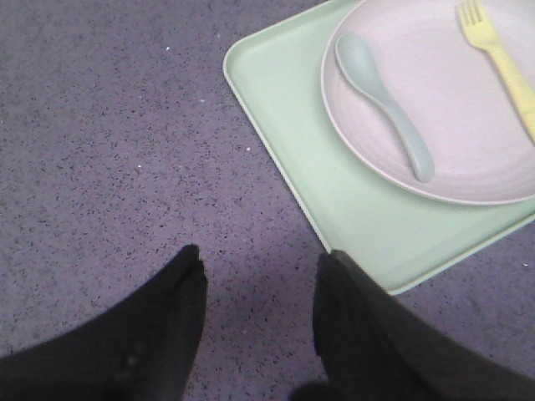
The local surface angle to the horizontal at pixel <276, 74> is 1°.
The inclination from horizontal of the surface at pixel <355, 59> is 27°.
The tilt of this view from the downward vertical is 23°.
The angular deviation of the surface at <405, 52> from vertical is 89°.
